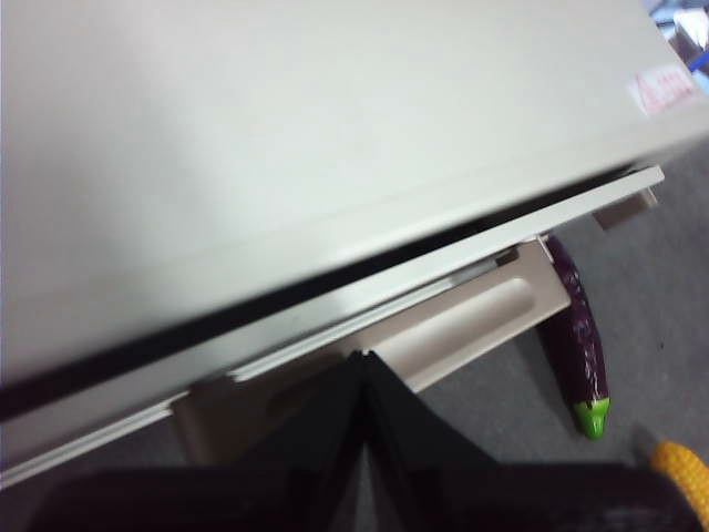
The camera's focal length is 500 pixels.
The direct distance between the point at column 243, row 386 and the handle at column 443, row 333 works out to 6.0 centimeters.
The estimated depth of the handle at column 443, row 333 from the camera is 14.8 centimeters.
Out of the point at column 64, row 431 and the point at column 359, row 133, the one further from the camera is the point at column 359, row 133.
